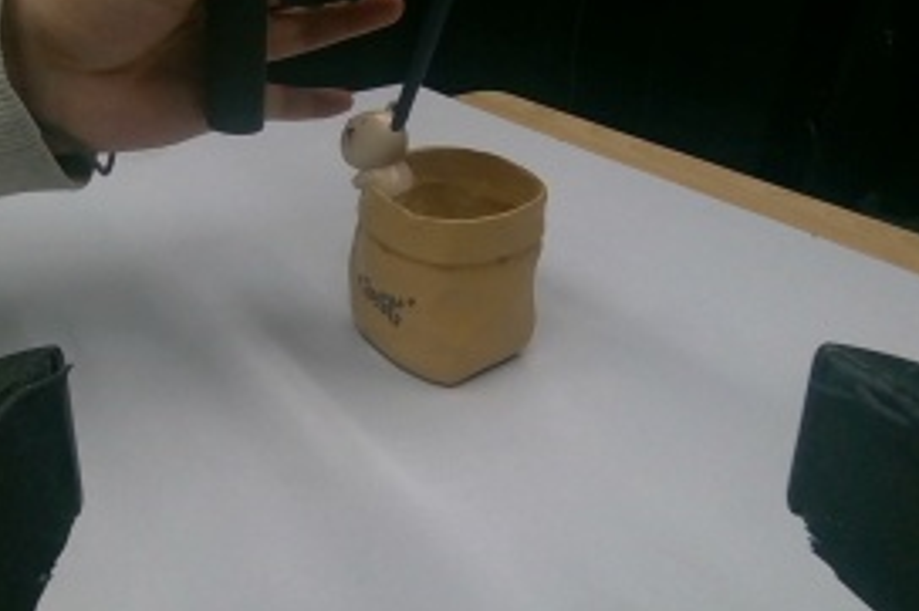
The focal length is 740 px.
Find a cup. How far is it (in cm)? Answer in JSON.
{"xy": [447, 244], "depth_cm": 27.1}
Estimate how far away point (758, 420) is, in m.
0.286
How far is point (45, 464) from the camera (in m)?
0.071
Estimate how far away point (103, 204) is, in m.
0.472
